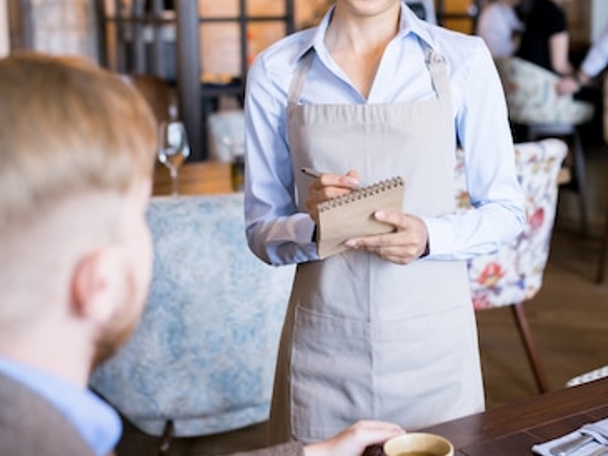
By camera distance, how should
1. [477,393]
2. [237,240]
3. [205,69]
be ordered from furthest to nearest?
1. [205,69]
2. [237,240]
3. [477,393]

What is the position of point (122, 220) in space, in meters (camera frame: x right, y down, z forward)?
(-0.13, -0.01, 0.72)

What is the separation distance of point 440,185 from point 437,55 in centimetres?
21

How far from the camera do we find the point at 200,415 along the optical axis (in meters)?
2.92

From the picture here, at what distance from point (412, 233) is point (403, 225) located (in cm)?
3

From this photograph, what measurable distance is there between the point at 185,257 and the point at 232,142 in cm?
94

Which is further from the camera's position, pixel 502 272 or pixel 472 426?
pixel 502 272

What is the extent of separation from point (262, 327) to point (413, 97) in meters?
1.37

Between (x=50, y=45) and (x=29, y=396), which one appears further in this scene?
(x=50, y=45)

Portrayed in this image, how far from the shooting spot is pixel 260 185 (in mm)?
1684

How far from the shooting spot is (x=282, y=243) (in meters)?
1.62

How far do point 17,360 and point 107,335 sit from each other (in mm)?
68

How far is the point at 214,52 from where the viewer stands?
6.13 metres

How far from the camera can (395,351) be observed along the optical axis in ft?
5.27

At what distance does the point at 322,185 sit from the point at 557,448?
51cm

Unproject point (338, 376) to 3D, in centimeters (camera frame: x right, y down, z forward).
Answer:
(6, 24, 162)

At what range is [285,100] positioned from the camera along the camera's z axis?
1.64 meters

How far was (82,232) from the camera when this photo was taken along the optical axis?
0.69 m

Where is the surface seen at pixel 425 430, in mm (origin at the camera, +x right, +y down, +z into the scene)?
(171, 284, 1413)

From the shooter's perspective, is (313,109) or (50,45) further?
(50,45)

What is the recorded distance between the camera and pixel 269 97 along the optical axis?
64.9 inches

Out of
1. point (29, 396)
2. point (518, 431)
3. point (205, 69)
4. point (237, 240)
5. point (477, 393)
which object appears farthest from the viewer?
point (205, 69)

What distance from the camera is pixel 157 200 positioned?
2.62m
